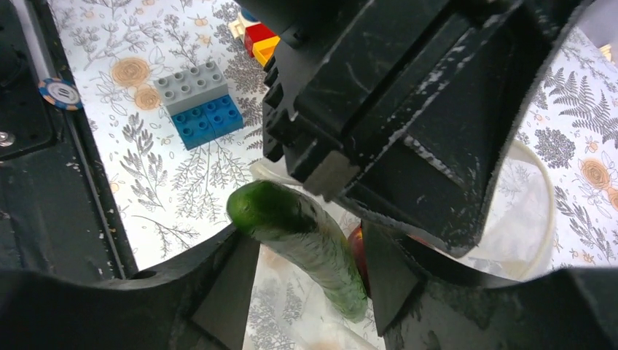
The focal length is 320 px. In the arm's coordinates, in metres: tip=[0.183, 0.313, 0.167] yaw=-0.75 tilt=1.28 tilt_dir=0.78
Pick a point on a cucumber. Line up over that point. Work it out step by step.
Cucumber: pixel (273, 213)
Going straight down, the gripper lands at: (310, 217)
Gap right in the picture ≈ -0.019 m
Gap up in the picture ≈ -0.016 m
Picture right, in the arm's axes = (cos(yaw), sin(yaw)) = (cos(-0.75), sin(-0.75)) = (0.732, -0.682)
Picture up, in the arm's axes = (-sin(yaw), cos(yaw)) = (0.682, 0.732)
Move = gap right × picture right + gap up × picture up = -0.019 × (0.732, -0.682) + (-0.016) × (0.682, 0.732) = (-0.025, 0.001) m
New position = tip + move = (0.183, 0.313) + (-0.025, 0.001) = (0.158, 0.314) m
Length of the move = √((-0.025)² + 0.001²) = 0.025 m
Lined up to begin with (within 0.02 m)? 0.025 ≥ 0.02, so no
